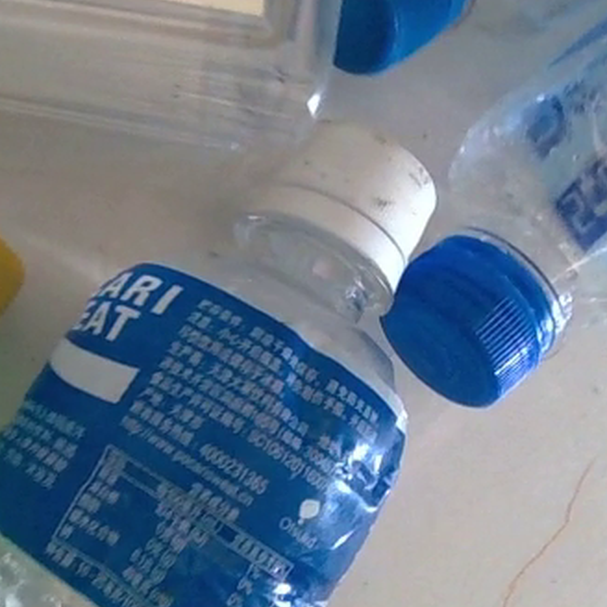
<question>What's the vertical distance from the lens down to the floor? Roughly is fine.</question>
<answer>16 cm</answer>
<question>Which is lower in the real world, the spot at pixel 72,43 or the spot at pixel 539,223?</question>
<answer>the spot at pixel 539,223</answer>
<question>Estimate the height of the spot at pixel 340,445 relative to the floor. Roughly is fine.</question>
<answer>6 cm</answer>
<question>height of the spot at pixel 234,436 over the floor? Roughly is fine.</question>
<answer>6 cm</answer>
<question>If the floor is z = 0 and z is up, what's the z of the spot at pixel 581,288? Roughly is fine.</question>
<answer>4 cm</answer>
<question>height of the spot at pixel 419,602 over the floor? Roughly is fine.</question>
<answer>0 cm</answer>
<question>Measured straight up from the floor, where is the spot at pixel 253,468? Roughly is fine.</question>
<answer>6 cm</answer>
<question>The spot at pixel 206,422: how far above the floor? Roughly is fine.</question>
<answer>6 cm</answer>
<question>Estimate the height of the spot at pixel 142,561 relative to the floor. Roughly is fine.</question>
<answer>6 cm</answer>
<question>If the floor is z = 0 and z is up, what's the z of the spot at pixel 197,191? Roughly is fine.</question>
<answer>0 cm</answer>
